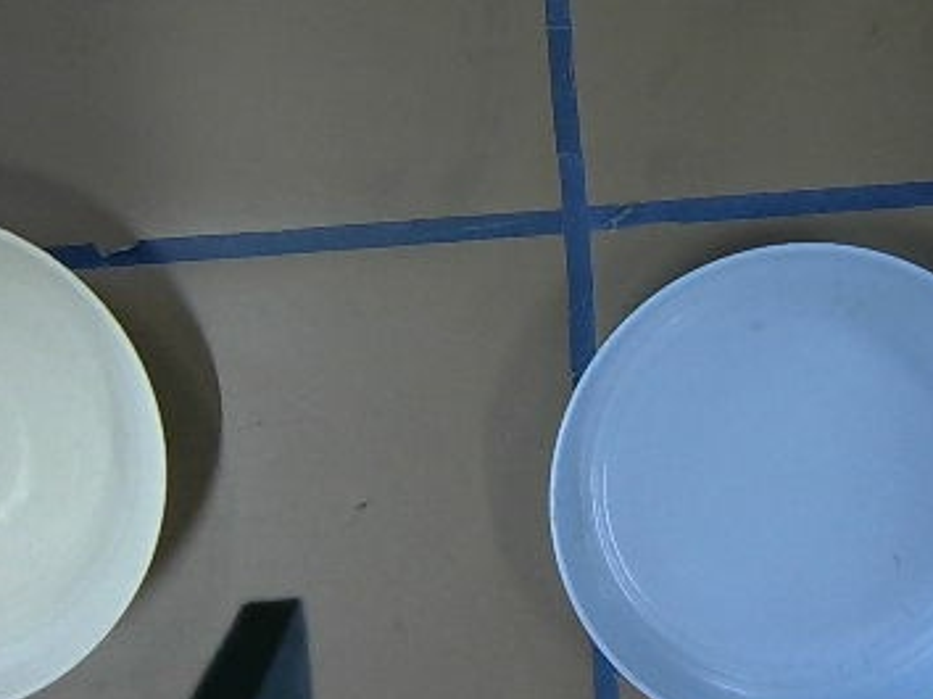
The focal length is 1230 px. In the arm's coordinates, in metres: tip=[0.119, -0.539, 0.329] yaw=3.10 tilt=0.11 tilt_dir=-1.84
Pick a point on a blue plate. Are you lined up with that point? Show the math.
Blue plate: at (807, 489)
Going straight down, the gripper lands at: (596, 320)
Gap right in the picture: about 0.084 m
Gap up in the picture: about -0.072 m
Picture right, in the arm's axes = (cos(yaw), sin(yaw)) = (cos(3.10), sin(3.10)) = (-0.999, 0.042)
Picture up, in the arm's axes = (-sin(yaw), cos(yaw)) = (-0.042, -0.999)
Move = gap right * picture right + gap up * picture up = 0.084 * (-0.999, 0.042) + (-0.072) * (-0.042, -0.999) = (-0.081, 0.075) m
Goal = tip + move = (0.119, -0.539) + (-0.081, 0.075) = (0.038, -0.464) m
Distance to move = sqrt((-0.081)^2 + 0.075^2) = 0.110 m
Lined up (within 0.02 m)? 0.110 >= 0.02, so no
